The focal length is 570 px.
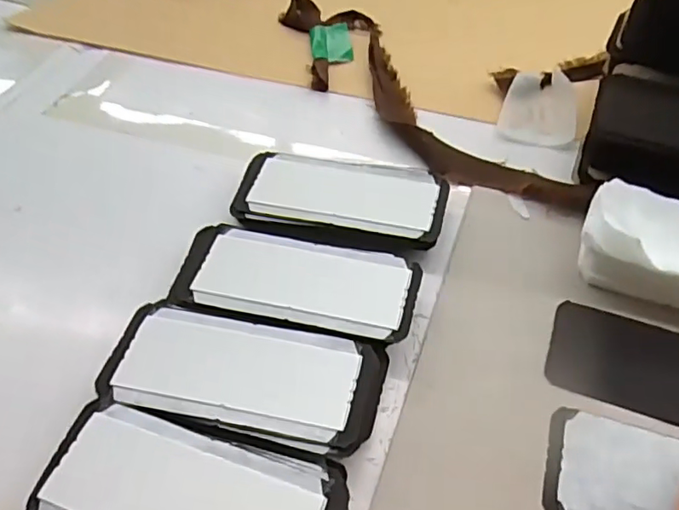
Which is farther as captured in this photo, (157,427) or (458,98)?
(458,98)

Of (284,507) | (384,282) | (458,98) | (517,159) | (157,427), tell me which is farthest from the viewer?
(458,98)

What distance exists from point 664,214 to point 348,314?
0.793ft

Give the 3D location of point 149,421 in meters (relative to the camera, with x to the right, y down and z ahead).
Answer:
(-0.111, 0.097, 0.337)

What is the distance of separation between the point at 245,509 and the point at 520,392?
186 mm

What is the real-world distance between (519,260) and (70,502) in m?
0.33

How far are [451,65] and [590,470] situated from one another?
1.354 ft

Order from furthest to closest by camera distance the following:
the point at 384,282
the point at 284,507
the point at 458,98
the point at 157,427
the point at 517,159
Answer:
1. the point at 458,98
2. the point at 517,159
3. the point at 384,282
4. the point at 157,427
5. the point at 284,507

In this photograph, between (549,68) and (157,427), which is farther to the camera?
(549,68)

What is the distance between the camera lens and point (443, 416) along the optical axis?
0.36 metres

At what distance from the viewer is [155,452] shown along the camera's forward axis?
1.059 feet

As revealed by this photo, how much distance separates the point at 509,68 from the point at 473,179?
155 millimetres

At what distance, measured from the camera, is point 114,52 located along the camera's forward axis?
24.61 inches

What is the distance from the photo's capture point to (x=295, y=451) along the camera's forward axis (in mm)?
327

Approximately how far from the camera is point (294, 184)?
0.47m

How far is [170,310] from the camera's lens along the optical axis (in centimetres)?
39.2

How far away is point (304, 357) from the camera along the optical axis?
36.5 centimetres

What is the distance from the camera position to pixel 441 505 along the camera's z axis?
12.86 inches

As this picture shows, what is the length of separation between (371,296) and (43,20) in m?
0.55

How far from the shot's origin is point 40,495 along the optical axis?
0.32 meters

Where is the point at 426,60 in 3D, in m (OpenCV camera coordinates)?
(0.092, -0.205, 0.595)

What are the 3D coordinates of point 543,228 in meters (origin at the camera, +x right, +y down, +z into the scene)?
(0.163, -0.021, 0.447)
